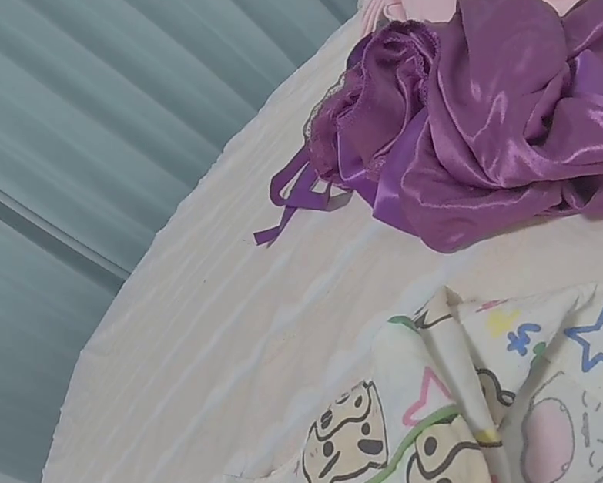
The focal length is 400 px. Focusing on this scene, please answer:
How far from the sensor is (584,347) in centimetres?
10.5

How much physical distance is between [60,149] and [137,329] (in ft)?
3.408

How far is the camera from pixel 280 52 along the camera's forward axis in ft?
4.560

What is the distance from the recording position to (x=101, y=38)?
1293 mm

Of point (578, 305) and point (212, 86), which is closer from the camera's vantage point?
point (578, 305)

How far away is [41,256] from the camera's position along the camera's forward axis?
4.987 feet

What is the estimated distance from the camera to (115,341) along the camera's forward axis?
32.53 inches

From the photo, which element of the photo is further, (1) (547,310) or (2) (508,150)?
(2) (508,150)

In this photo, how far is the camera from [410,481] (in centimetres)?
9.8

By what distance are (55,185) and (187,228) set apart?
0.913 m

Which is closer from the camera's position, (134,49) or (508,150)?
(508,150)

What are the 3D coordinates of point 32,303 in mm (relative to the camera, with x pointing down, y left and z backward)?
(200, 1148, -1578)

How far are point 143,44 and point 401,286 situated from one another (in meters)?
1.448

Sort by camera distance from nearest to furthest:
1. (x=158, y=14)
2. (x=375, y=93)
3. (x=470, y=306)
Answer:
(x=470, y=306) < (x=375, y=93) < (x=158, y=14)

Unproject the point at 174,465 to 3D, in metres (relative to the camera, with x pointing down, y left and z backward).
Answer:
(0.165, 0.105, -0.276)

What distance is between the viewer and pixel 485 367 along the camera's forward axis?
11.6cm

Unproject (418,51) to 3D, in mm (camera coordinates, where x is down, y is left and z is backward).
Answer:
(-113, -63, -223)

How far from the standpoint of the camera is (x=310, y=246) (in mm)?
307

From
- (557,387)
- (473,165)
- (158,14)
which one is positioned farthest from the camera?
(158,14)

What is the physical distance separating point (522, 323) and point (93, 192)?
1621mm

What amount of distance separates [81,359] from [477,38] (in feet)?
5.042

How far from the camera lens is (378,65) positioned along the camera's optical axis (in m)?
0.232

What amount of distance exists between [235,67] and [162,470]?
4.443 ft
